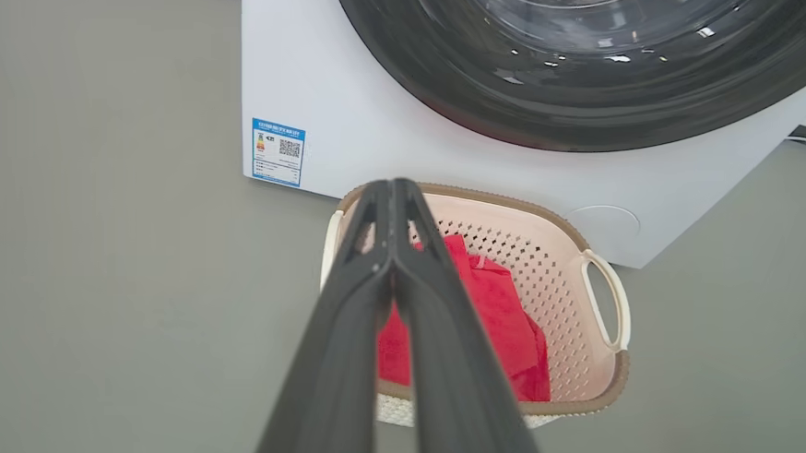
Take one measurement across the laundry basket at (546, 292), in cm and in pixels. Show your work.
True span ≈ 24.9 cm
Opposite edges: (503, 196), (599, 410)
Span in the image = √((599 - 503)² + (410 - 196)²) = 235 px
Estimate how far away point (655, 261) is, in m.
0.783
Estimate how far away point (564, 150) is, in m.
0.519
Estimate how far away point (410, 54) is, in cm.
48.0
